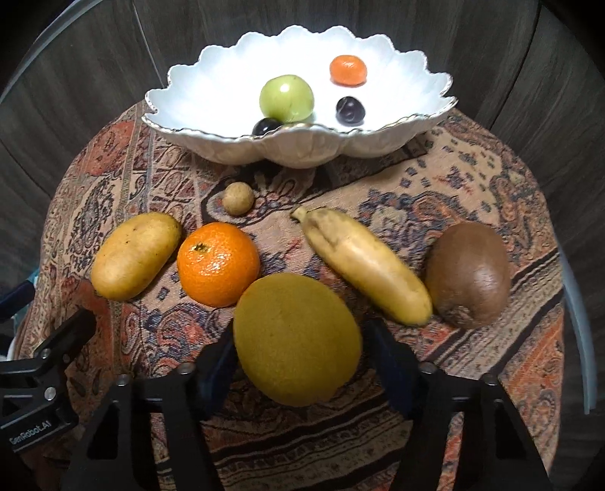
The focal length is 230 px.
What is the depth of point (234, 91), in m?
0.21
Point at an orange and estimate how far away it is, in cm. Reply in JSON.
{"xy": [219, 263], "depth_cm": 10.8}
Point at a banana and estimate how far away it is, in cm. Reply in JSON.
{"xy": [367, 270], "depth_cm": 11.6}
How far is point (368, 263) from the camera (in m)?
0.12
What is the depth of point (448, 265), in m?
0.10
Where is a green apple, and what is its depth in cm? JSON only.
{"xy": [286, 97], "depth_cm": 15.2}
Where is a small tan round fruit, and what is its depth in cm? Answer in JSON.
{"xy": [237, 198], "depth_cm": 14.4}
